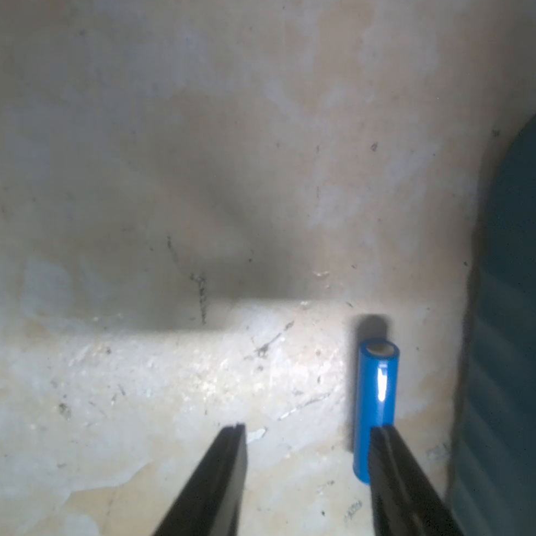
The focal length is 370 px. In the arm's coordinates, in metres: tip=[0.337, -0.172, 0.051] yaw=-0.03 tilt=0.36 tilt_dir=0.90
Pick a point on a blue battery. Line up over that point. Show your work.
Blue battery: pixel (379, 353)
Going straight down, the gripper lands at: (297, 366)
Gap right in the picture ≈ 0.027 m
Gap up in the picture ≈ 0.006 m
Picture right, in the arm's axes = (cos(yaw), sin(yaw)) = (cos(-0.03), sin(-0.03)) = (1.000, -0.030)
Picture up, in the arm's axes = (-sin(yaw), cos(yaw)) = (0.030, 1.000)
Move = gap right · picture right + gap up · picture up = 0.027 · (1.000, -0.030) + 0.006 · (0.030, 1.000) = (0.027, 0.005) m
New position = tip + move = (0.337, -0.172) + (0.027, 0.005) = (0.364, -0.167) m
Distance to move = √(0.027² + 0.005²) = 0.027 m
Already lined up (within 0.02 m)? 0.027 ≥ 0.02, so no
